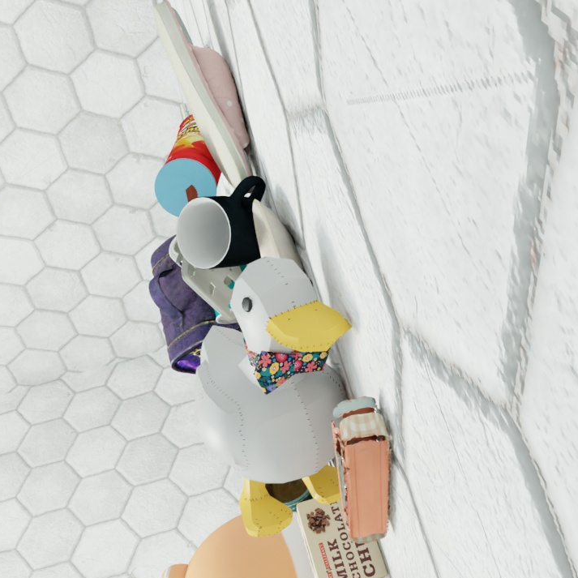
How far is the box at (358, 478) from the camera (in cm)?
59.7
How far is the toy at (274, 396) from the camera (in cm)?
69.1
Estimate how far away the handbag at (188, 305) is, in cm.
120.3
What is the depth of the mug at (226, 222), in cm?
89.6
